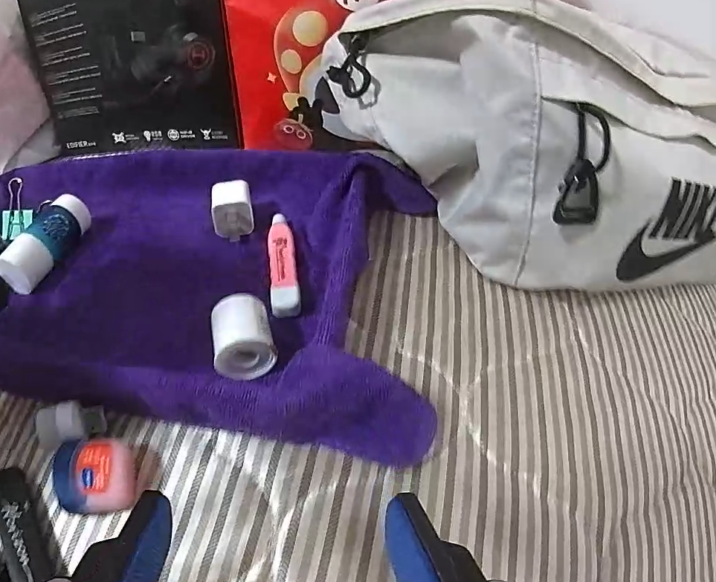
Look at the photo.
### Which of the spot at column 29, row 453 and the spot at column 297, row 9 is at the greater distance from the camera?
The spot at column 297, row 9

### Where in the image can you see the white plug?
column 229, row 209

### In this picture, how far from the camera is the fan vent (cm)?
No fan vent in this image

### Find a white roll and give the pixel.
column 242, row 336

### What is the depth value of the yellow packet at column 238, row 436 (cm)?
No yellow packet visible

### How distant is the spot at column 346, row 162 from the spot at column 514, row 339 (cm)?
Roughly 15.9 centimetres

